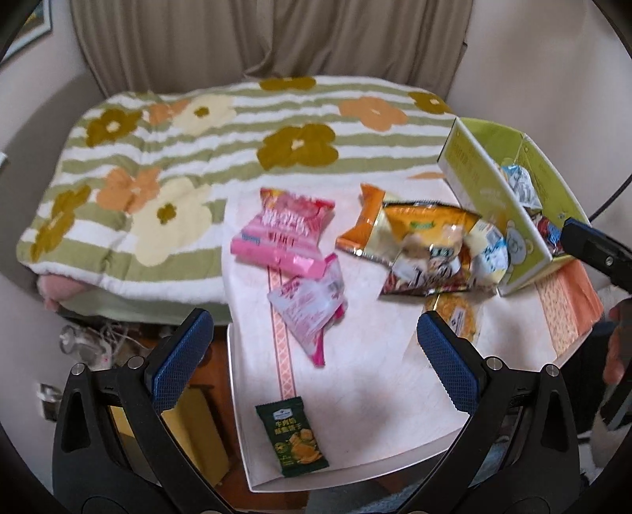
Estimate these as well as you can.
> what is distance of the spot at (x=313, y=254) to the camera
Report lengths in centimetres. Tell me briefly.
From where the picture was taken, the spot at (x=313, y=254) is about 29.6cm away.
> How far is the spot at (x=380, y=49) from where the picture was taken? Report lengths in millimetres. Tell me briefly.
The distance from the camera to the spot at (x=380, y=49) is 985mm.
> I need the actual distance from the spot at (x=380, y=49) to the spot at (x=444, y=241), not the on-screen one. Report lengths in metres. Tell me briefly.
The vector from the spot at (x=380, y=49) to the spot at (x=444, y=241) has a length of 1.305m.
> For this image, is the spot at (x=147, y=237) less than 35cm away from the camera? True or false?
false
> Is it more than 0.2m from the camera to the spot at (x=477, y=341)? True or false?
true
